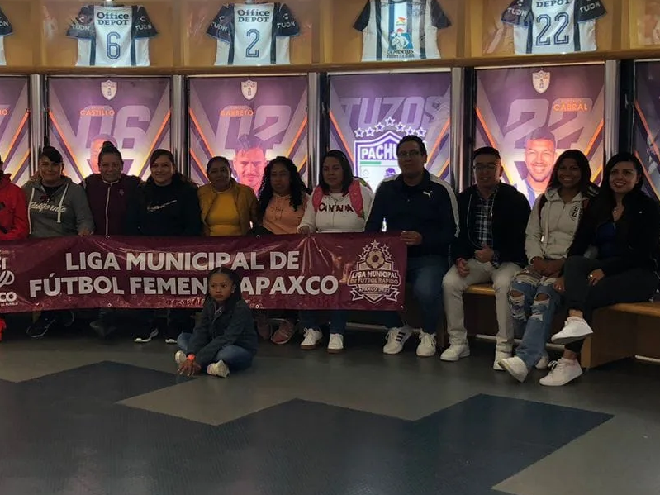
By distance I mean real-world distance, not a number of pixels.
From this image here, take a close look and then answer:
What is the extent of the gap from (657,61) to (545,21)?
3.32 feet

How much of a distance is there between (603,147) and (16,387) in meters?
4.73

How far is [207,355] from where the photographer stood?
7.11 meters

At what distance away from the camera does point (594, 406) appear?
657 cm

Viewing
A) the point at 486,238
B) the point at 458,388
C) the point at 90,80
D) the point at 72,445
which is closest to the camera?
the point at 72,445

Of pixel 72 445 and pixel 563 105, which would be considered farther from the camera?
pixel 563 105

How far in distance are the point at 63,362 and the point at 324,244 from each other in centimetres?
219

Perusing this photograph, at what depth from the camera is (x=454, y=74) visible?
8895mm

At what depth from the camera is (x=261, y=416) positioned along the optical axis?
606 cm

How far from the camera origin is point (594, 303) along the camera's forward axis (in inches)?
282

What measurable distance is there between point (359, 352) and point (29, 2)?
4.61 meters

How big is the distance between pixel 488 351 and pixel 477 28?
108 inches

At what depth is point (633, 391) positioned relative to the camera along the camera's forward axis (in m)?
6.99

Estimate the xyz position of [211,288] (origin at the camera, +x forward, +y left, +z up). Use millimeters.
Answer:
(7116, 817, -285)

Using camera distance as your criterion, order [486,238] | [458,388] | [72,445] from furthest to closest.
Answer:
[486,238] > [458,388] > [72,445]

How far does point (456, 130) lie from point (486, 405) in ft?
10.2

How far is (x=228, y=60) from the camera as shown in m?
9.54

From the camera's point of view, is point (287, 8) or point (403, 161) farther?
point (287, 8)

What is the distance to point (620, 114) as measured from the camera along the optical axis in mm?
8107

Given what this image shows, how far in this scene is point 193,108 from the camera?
9680 millimetres

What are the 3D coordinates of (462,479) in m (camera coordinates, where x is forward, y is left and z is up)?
(5.07, -0.63, -1.12)

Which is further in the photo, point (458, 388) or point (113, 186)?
point (113, 186)

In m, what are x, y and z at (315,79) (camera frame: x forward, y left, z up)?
(9.37, 0.13, 1.52)
